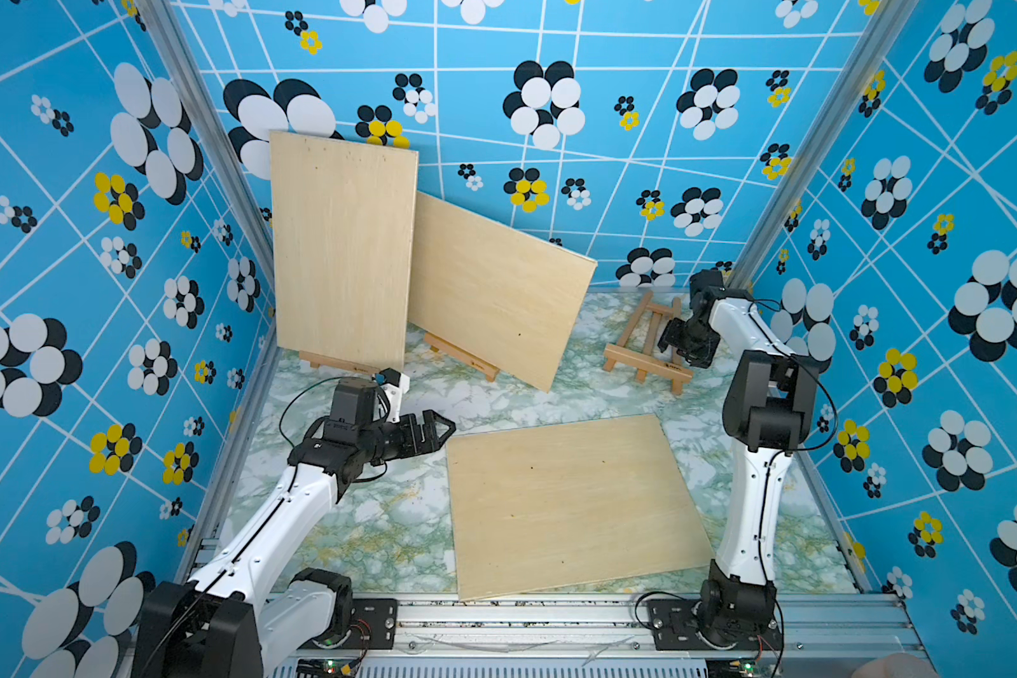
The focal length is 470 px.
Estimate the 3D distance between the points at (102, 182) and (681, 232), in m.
1.133
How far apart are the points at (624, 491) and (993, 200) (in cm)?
68.5
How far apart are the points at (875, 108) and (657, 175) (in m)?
0.368
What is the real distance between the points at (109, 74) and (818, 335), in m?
1.326
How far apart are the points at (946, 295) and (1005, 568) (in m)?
0.377
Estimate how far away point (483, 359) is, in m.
1.017
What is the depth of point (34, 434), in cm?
57.9
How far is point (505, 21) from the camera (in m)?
0.799
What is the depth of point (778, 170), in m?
0.999
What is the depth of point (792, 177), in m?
0.987
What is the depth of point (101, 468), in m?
0.684
